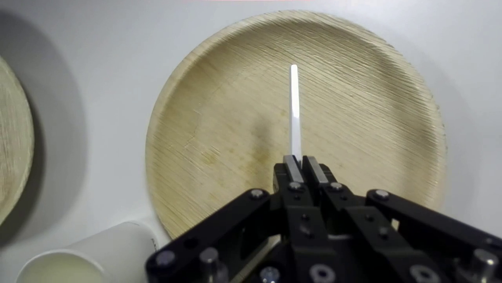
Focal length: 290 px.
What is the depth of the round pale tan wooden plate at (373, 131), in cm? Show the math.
Physical size ≈ 23.2 cm
Opposite edges: (147, 133), (434, 101)
Size in the image = √((434 - 147)² + (133 - 101)²) = 289 px
Distance = focal length × physical size / size in the image = 290 × 23.2 / 289 = 23.3 cm
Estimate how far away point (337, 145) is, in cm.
25.3
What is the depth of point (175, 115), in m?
0.244
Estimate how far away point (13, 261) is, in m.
0.298
